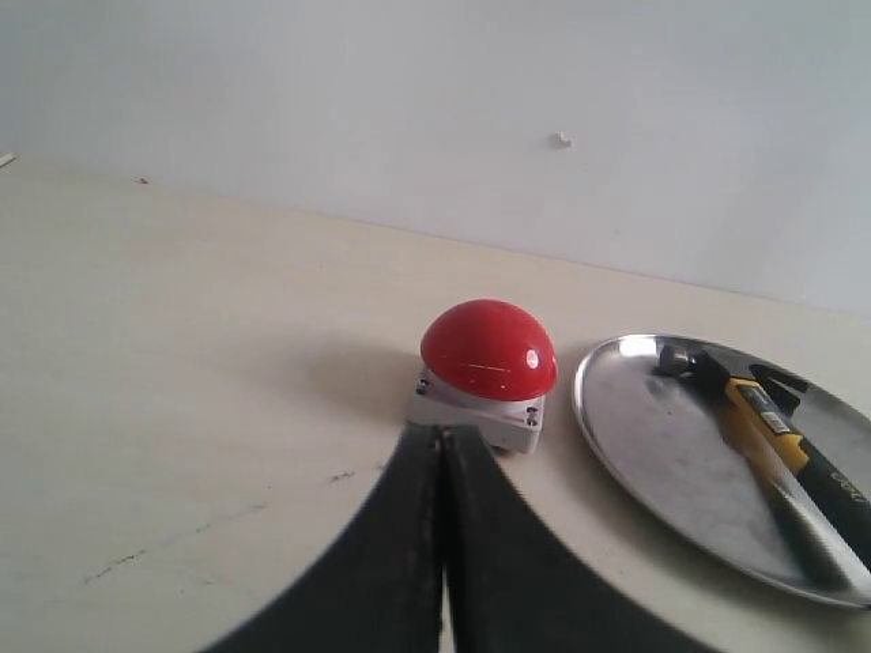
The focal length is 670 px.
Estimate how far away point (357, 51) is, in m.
0.581
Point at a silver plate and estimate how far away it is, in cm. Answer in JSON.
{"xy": [648, 427], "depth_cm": 46.4}
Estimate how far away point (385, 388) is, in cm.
45.0
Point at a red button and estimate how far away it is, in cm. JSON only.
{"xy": [485, 347], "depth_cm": 36.1}
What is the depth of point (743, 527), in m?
0.397
